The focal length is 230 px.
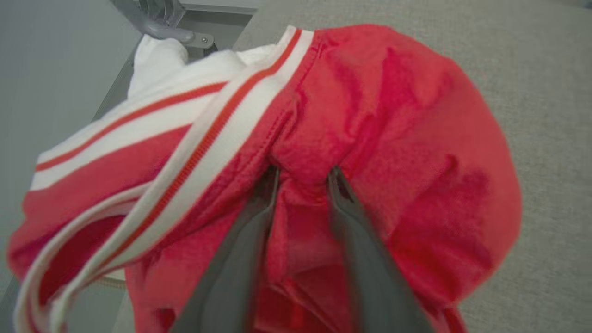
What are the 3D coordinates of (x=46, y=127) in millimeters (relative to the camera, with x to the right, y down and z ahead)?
(-542, -69, 465)

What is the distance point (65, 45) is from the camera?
459 mm

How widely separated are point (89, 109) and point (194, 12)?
0.427 metres

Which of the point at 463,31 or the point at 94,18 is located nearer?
the point at 463,31

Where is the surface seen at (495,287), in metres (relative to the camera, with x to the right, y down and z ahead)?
(0.106, 0.068, 0.114)

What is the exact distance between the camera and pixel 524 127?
0.137 meters

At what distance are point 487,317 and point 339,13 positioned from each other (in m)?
0.242

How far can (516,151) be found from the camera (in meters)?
0.133

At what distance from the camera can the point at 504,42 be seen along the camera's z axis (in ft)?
0.532

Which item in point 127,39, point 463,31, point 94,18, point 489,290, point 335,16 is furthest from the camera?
point 127,39

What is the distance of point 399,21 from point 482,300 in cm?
20.4

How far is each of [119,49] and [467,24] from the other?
29.17 inches

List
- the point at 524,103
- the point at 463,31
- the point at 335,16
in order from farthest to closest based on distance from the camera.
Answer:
1. the point at 335,16
2. the point at 463,31
3. the point at 524,103

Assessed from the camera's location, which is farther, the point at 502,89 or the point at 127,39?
the point at 127,39

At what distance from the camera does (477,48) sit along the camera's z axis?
16.3cm

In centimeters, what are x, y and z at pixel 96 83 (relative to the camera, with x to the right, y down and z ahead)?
(-49.3, -18.9, 54.3)

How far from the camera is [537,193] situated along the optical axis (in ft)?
0.405

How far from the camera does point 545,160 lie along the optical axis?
12.8 cm

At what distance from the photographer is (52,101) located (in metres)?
0.463

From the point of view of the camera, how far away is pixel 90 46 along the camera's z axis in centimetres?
50.7

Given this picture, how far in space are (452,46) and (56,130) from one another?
729mm

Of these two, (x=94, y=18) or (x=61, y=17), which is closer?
(x=61, y=17)

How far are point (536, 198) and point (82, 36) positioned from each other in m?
0.777
